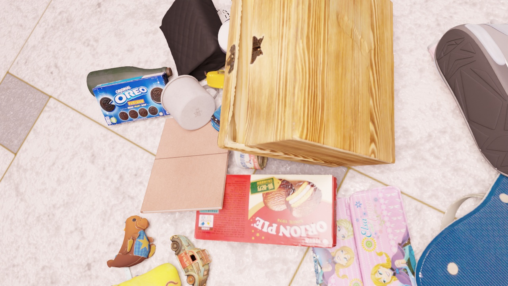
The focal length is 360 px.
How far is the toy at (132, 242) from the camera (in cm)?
68.1
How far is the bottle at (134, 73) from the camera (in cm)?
75.0
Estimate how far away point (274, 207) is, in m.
0.587
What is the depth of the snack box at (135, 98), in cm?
72.6
